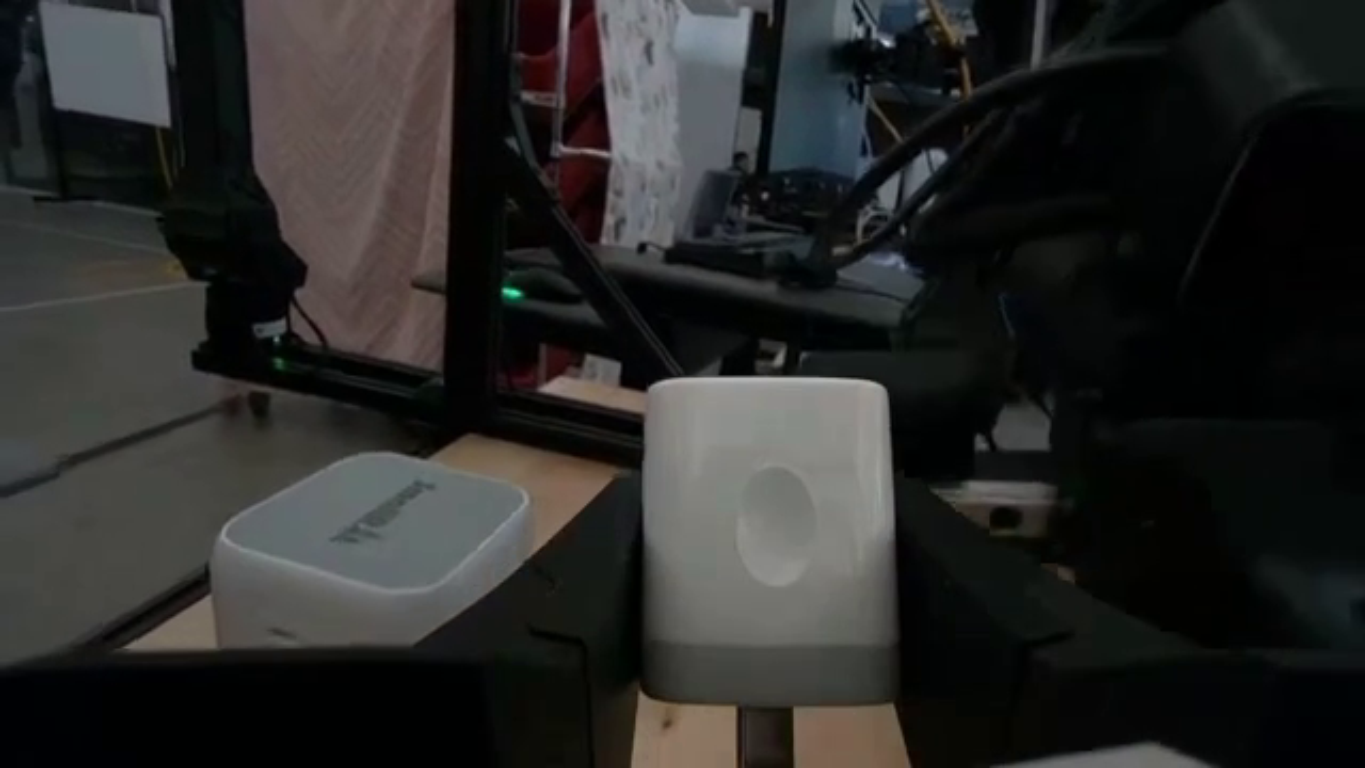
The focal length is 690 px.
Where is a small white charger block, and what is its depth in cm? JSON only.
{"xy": [771, 504], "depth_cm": 8.3}
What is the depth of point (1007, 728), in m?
0.062
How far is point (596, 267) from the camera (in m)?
0.525
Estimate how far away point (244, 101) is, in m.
0.605
